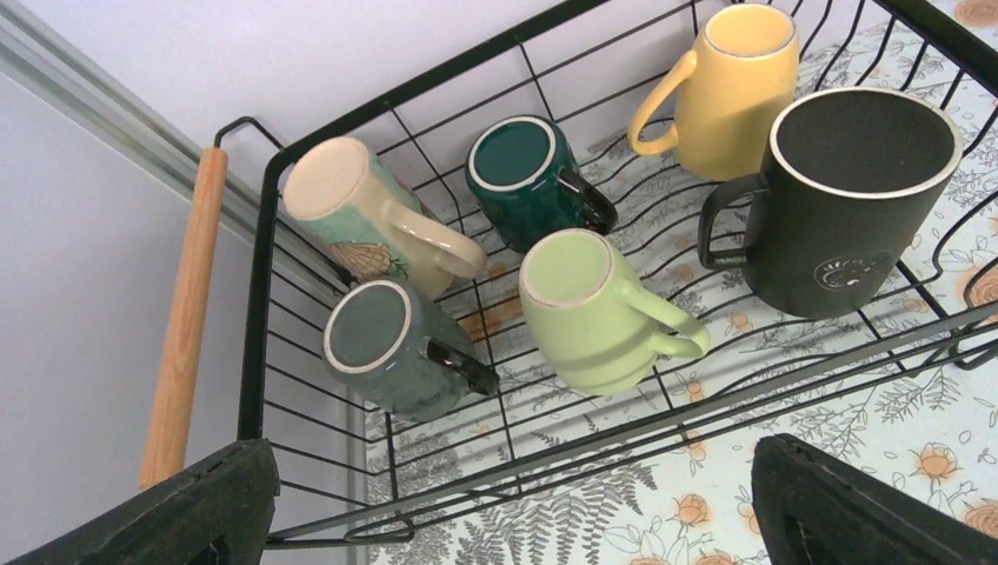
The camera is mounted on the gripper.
Query: If the pale green cup at (593,314) slides left in the image, does the sideways gap between it and the grey-green mug at (397,346) get smaller?
A) no
B) yes
Result: B
Query: If a pointer landed on the black cup at (864,152) when it was meant for the pale green cup at (593,314), which direction would correct it, left or right?
A) right
B) left
Result: B
Query: Which has fewer pixel columns between it and the image's left edge: the dark teal cup at (534,194) or the black cup at (864,152)?
A) the black cup
B) the dark teal cup
Result: B
